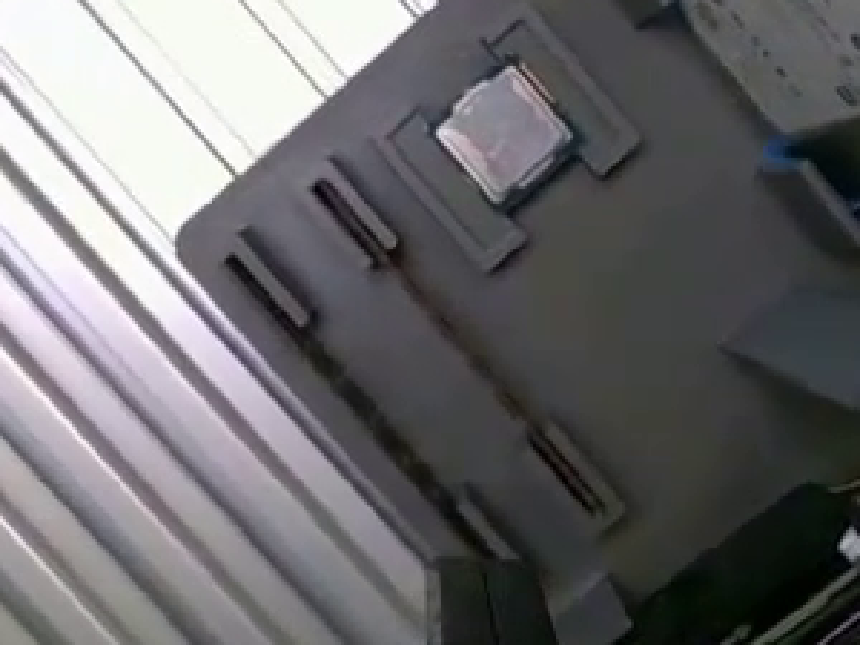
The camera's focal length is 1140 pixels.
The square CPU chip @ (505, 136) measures 3.3cm across.
